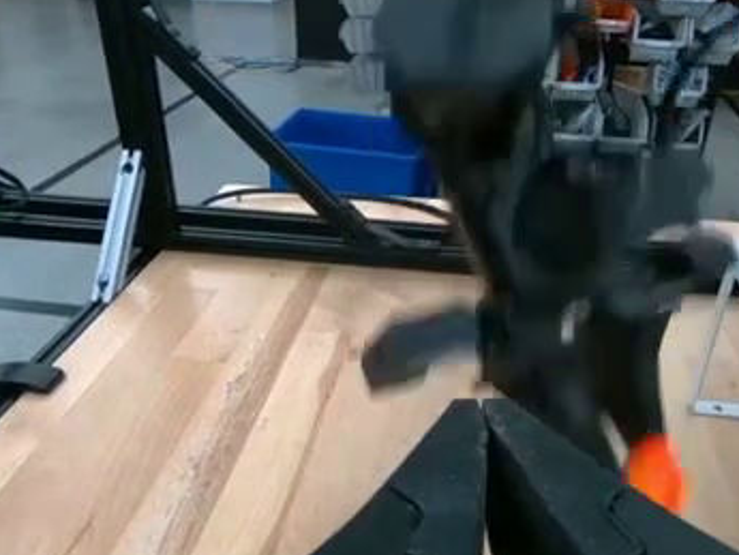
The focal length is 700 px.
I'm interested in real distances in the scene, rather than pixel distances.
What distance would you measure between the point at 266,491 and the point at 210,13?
5.50 metres

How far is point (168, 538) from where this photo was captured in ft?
1.36

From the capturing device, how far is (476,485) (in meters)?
0.07

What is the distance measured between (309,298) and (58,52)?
491.8 centimetres

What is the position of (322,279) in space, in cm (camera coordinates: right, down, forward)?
(-4.5, 0.3, 69.2)

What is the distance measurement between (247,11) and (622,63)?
3.90 m

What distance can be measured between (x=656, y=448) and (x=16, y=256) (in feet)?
8.95

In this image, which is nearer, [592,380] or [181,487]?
[592,380]

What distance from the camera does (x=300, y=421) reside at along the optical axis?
19.92 inches

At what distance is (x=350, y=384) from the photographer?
0.54m

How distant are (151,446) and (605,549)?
46.8cm

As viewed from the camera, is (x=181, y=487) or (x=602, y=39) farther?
(x=602, y=39)

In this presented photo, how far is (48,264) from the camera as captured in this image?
2.55m

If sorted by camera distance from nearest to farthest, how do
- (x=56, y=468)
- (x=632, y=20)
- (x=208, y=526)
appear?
1. (x=208, y=526)
2. (x=56, y=468)
3. (x=632, y=20)

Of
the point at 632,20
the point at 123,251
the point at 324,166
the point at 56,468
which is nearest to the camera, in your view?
the point at 56,468

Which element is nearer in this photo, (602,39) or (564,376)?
(564,376)

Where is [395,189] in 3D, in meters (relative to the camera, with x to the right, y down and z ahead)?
(0.091, -0.294, 2.362)

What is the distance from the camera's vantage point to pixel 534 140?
28.7 cm

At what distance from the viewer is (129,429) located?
1.640 feet

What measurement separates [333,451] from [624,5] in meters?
2.01

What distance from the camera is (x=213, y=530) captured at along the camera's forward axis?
41.8 centimetres

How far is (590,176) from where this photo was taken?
0.865 feet

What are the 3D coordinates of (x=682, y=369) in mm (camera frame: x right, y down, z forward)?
(259, 76, 555)
